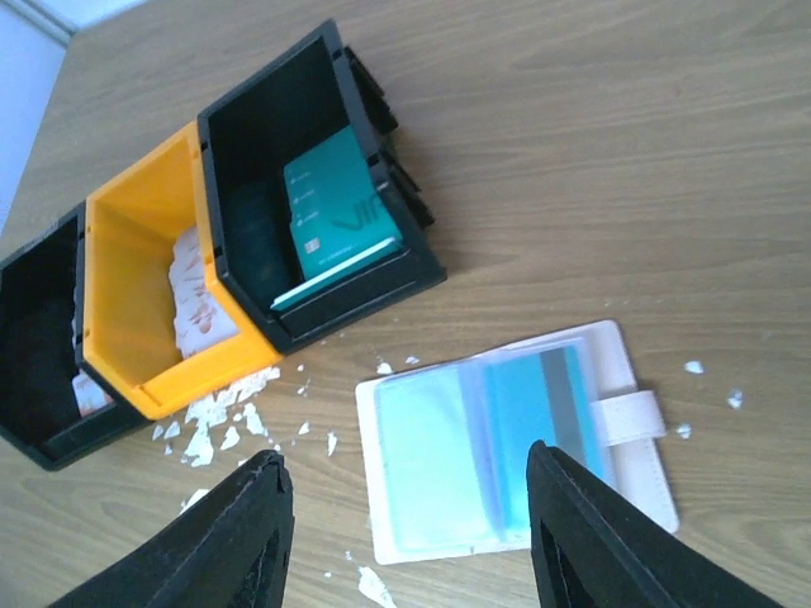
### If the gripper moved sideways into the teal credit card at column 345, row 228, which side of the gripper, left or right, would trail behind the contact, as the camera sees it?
Right.

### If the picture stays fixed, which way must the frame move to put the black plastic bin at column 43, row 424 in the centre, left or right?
Left.

